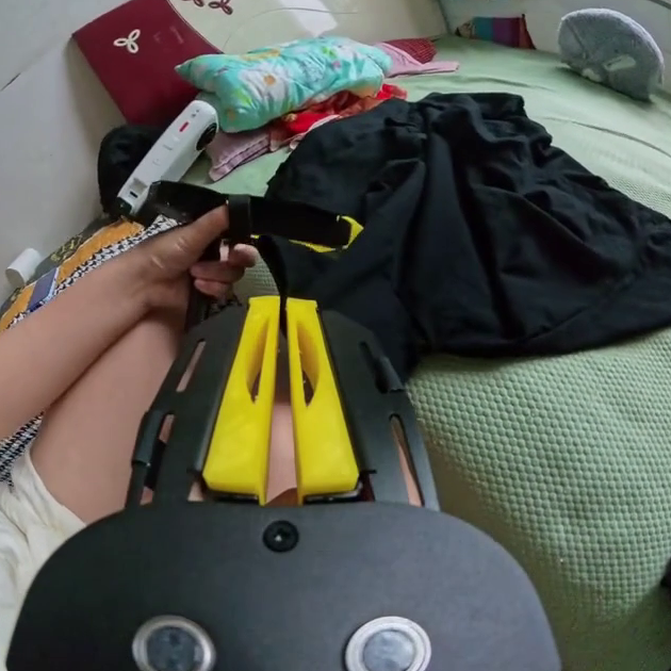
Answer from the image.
What's the camera depth reading for the surface at [332, 195]?
=> 0.342 m.
What's the camera depth reading for the surface at [77, 108]?
=> 0.448 m.
What's the camera depth reading for the surface at [209, 251]?
=> 0.214 m.
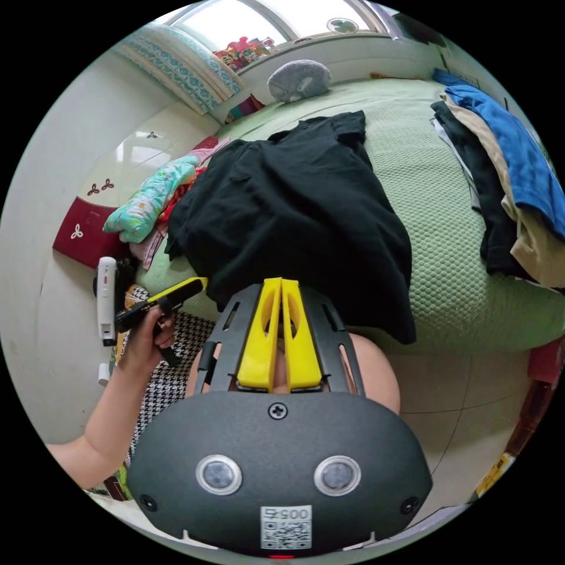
What's the camera depth reading for the surface at [159, 298]?
=> 0.215 m.
What's the camera depth reading for the surface at [136, 265]?
=> 0.559 m.
What's the camera depth reading for the surface at [430, 301]?
=> 0.124 m.
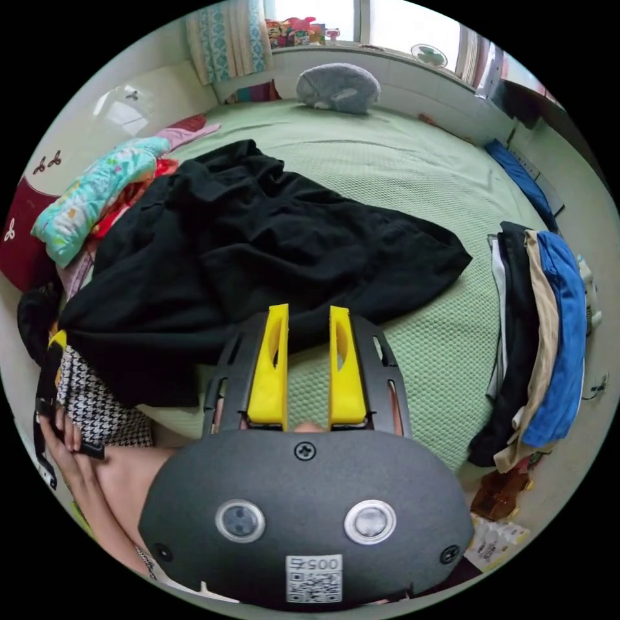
What's the camera depth reading for the surface at [188, 279]?
=> 0.167 m.
What's the camera depth reading for the surface at [430, 190]?
=> 0.253 m.
What's the camera depth reading for the surface at [158, 261]?
=> 0.153 m.
